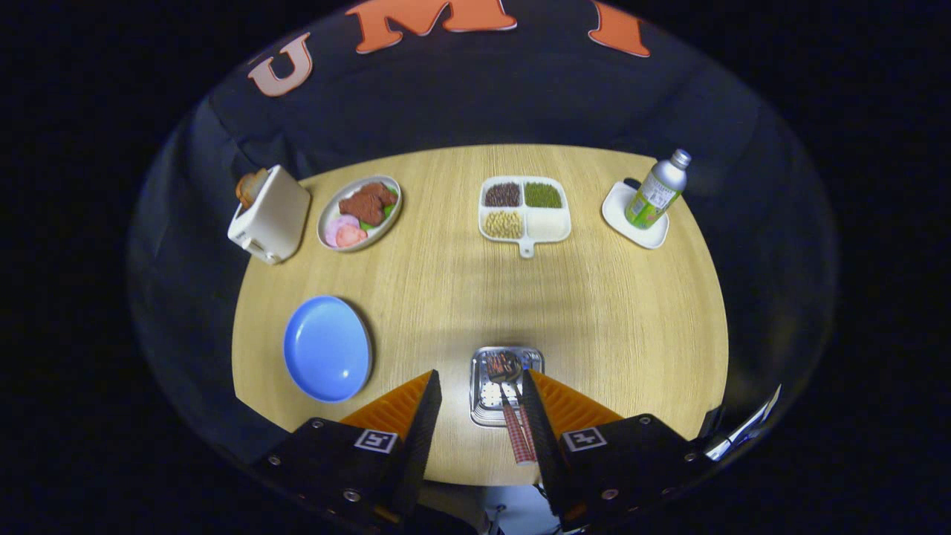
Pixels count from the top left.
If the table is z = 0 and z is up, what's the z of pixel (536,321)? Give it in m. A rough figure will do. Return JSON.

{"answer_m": 0.00}

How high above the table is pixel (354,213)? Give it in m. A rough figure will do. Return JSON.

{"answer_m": 0.03}

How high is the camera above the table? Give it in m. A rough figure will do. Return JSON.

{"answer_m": 0.34}

